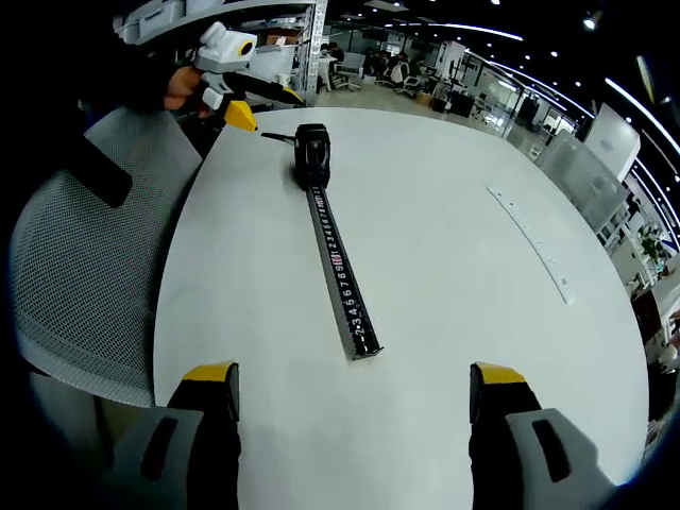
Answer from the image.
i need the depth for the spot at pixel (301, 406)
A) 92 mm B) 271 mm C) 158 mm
C

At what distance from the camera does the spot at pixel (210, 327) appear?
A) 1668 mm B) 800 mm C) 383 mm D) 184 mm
D

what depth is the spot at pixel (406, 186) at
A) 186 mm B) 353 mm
B

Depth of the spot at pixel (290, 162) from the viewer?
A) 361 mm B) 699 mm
A

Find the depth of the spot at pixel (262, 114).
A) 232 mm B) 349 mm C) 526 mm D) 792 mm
C

